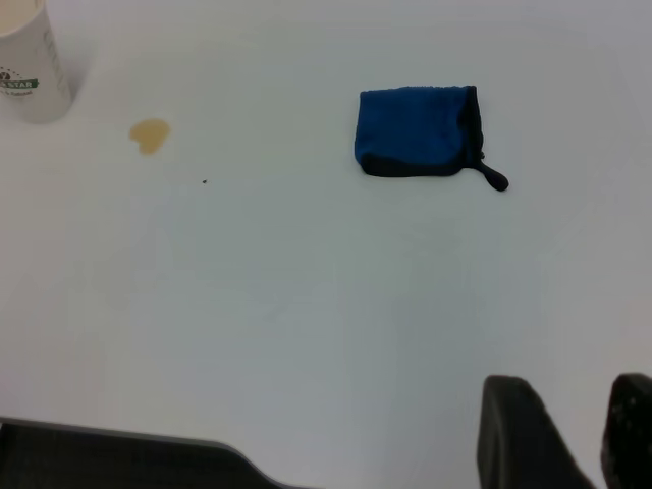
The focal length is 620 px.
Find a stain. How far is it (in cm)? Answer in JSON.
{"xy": [149, 134], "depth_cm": 63.6}
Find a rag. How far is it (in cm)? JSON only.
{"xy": [412, 129], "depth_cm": 62.2}
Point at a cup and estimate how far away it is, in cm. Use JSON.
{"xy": [31, 61], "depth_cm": 58.1}
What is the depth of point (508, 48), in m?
0.698
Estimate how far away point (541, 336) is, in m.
0.508
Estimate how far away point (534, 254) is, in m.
0.552
